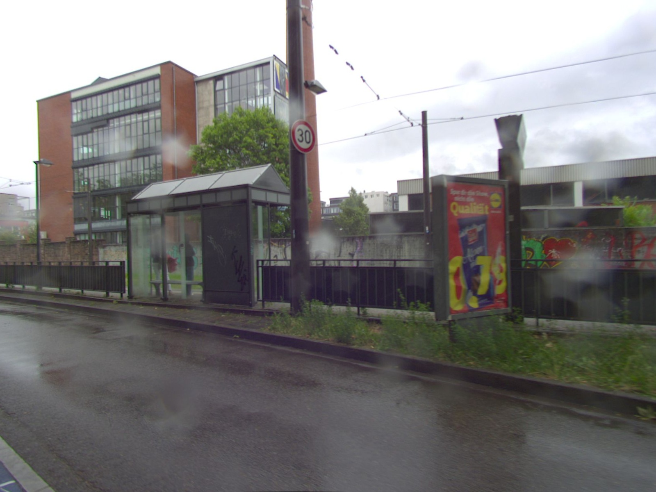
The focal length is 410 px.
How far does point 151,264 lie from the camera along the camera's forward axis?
1094 centimetres

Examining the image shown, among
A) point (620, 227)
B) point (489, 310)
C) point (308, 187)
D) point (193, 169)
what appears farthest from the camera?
point (193, 169)

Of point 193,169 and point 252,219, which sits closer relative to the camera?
point 252,219

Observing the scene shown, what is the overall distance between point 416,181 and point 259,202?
14.4 metres

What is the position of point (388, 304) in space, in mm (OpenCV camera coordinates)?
(1032, 990, 7250)

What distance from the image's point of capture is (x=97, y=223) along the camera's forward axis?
3872cm

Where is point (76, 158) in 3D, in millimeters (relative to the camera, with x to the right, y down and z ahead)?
(-26083, -8766, 40458)

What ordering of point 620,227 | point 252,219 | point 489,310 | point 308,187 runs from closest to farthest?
point 489,310 < point 308,187 < point 252,219 < point 620,227

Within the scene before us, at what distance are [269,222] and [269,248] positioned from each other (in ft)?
1.92

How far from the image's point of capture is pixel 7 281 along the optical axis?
48.2 feet

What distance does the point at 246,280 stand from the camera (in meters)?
8.70

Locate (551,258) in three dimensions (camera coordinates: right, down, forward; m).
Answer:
(3.21, 0.17, 6.18)

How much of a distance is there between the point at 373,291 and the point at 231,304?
11.0 feet

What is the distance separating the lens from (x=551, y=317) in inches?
243

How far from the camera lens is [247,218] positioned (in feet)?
28.2

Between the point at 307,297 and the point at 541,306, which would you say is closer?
the point at 541,306

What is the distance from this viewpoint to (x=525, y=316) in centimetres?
640

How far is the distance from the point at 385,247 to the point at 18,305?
1314 cm

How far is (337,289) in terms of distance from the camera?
25.2 ft

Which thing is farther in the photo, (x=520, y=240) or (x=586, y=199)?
(x=586, y=199)

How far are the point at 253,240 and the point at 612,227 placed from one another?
1269cm

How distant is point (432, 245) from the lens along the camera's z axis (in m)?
16.0

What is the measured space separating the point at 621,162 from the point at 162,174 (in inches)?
1275
